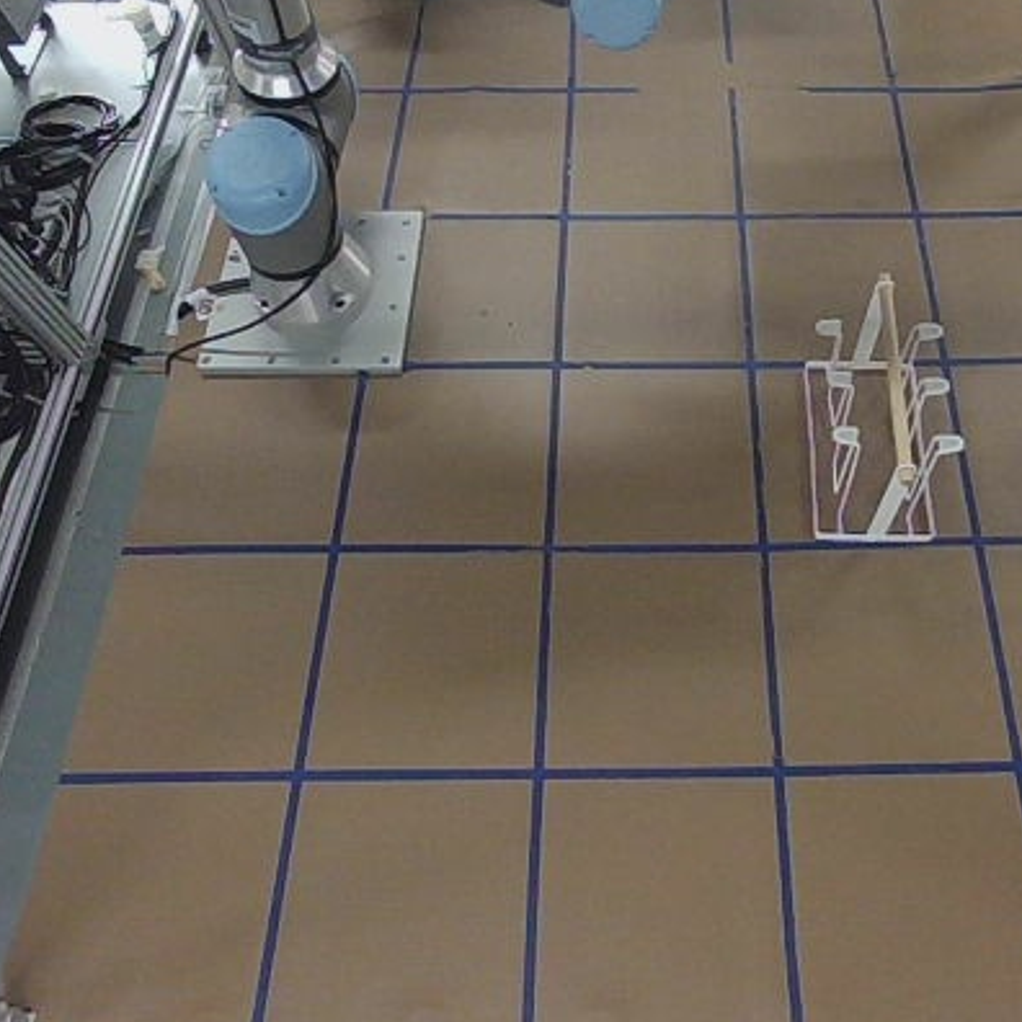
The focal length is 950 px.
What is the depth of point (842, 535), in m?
1.06
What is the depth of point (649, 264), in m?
1.26
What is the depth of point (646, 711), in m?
0.97
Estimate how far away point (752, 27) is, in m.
1.49
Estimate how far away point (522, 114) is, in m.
1.40
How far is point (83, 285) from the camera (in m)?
2.06
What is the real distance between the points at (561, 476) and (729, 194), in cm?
47.7
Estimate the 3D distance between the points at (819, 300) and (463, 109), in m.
0.60
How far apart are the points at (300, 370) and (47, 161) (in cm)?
149.8
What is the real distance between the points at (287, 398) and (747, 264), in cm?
60.4
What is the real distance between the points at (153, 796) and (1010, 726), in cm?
85.4
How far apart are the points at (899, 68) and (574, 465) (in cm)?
81.1
